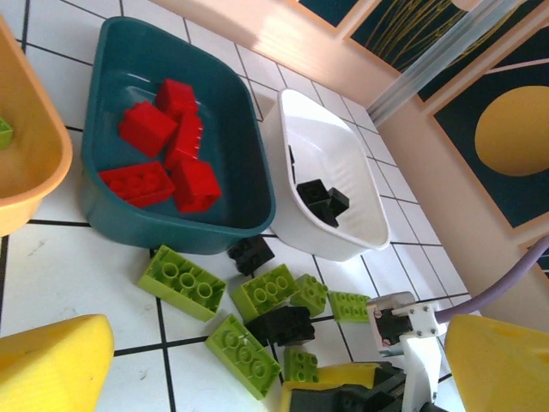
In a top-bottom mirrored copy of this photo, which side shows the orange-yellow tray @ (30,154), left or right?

Left

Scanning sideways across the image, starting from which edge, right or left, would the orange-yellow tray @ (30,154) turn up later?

Right

